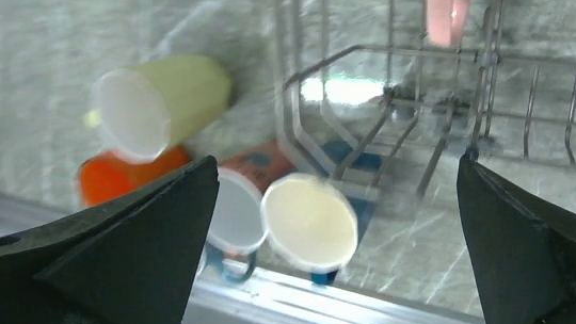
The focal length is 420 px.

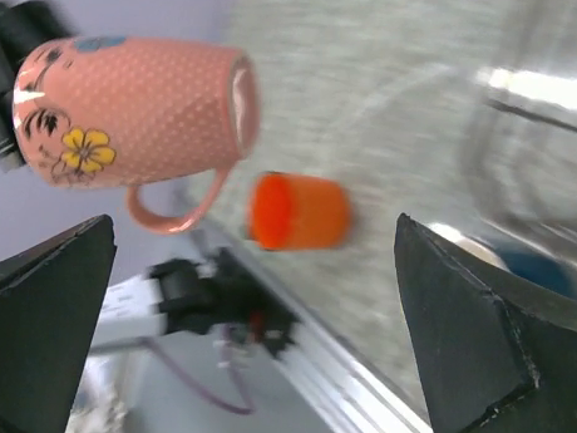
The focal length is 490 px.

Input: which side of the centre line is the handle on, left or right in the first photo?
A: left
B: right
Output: B
